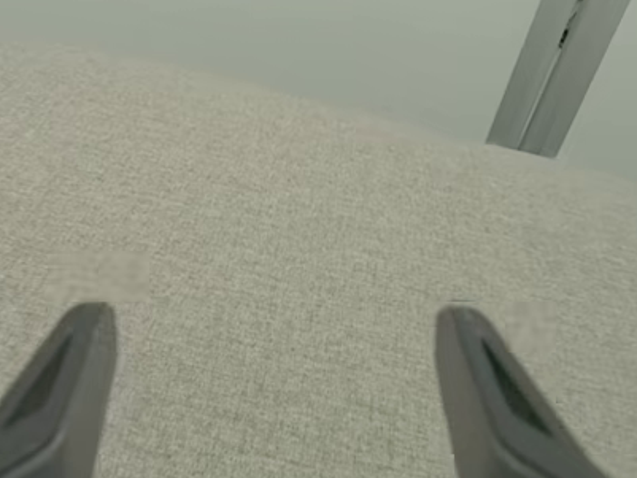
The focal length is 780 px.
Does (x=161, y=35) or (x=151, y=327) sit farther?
(x=161, y=35)

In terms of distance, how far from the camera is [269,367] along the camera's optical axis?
0.816 ft

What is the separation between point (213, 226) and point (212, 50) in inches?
19.48

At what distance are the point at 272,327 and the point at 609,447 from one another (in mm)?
116

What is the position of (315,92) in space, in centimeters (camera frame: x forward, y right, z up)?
(78.4, -0.4, 14.5)

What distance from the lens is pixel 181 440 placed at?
21.8 cm

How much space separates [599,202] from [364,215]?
0.483 ft

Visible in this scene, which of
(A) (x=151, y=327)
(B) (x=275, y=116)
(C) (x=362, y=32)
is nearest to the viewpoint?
(A) (x=151, y=327)

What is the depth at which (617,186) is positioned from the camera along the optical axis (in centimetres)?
45.0

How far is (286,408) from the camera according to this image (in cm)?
23.5

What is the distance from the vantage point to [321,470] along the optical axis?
0.22 m

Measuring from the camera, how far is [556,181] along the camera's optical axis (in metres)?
0.43

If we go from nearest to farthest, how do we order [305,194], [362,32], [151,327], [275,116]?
[151,327] < [305,194] < [275,116] < [362,32]

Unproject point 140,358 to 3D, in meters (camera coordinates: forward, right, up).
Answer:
(0.241, -0.056, -0.038)

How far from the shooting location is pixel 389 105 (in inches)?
30.93

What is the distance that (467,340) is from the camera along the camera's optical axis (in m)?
0.10

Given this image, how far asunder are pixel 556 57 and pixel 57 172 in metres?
0.56

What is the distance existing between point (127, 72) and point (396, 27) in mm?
366

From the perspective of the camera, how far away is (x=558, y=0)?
727mm

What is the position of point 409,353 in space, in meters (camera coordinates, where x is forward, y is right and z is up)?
(0.269, 0.031, -0.040)

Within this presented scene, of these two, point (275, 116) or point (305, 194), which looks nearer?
point (305, 194)

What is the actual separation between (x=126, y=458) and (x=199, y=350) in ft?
0.16
